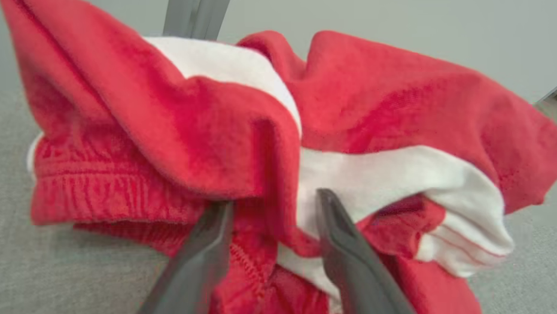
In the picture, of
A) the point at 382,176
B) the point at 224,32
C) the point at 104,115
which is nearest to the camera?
the point at 104,115

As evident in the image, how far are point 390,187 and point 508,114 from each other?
2.39 inches

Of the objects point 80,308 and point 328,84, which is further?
point 328,84

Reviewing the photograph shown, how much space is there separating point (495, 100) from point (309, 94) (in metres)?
0.075

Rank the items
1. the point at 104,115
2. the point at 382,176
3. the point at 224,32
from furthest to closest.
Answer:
the point at 224,32 > the point at 382,176 > the point at 104,115

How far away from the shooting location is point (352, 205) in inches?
4.29

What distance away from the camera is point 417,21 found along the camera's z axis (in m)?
0.536

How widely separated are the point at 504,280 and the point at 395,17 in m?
0.458

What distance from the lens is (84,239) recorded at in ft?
0.360

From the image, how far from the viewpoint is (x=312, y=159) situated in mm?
119

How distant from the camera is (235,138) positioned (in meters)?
0.094

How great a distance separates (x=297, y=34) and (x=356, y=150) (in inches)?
16.56

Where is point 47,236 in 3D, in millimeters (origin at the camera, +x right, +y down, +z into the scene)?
(-91, 31, 107)

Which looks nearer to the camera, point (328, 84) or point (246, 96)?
point (246, 96)

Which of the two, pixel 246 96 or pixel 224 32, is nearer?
pixel 246 96

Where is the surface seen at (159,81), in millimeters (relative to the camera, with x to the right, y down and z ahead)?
(-38, -24, 93)

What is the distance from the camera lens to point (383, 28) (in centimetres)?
52.7

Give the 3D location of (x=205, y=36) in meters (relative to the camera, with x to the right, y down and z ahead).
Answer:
(-0.110, -0.181, 0.447)

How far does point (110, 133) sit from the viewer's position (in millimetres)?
91

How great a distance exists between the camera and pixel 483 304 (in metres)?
0.168

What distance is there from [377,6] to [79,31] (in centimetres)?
50.8

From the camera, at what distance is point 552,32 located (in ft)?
2.139
